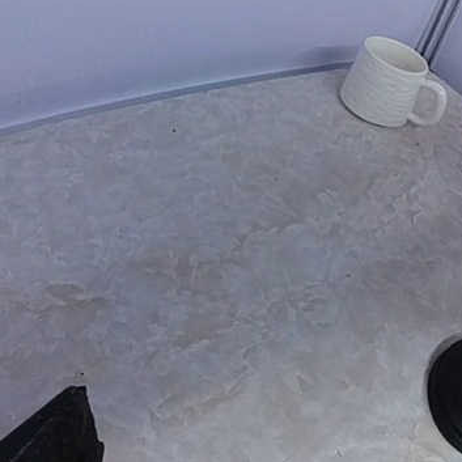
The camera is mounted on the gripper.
Sweeping sideways from the photo's centre, which direction gets you to the edge without ever passing the white mug at pixel (385, 79), right or left?
[1] right
[2] left

2

If the white mug at pixel (385, 79) were slid straight up to the top edge of the photo, would it still be in the right half?
[1] yes
[2] no

1

